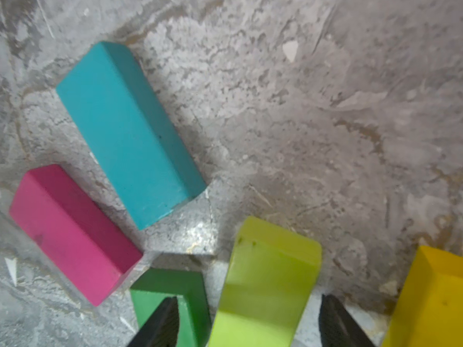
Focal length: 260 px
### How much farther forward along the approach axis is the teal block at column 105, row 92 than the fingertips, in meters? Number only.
0.030

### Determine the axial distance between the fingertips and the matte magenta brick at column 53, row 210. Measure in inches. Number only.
1.2

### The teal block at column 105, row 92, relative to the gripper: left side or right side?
left

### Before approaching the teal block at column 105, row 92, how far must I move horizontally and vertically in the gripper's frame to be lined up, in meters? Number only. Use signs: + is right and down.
(-0.053, -0.068)

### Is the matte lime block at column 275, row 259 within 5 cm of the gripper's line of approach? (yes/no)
yes

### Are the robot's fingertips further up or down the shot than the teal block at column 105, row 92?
down

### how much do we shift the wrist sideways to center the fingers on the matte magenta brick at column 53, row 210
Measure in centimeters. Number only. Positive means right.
-8.9

